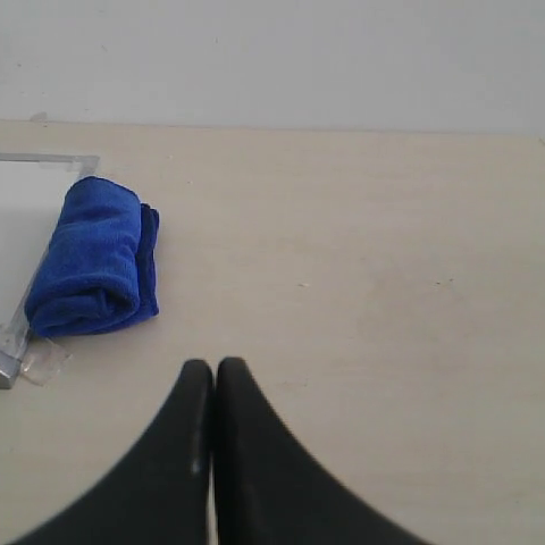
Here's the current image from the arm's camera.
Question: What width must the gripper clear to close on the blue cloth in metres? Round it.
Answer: 0.08 m

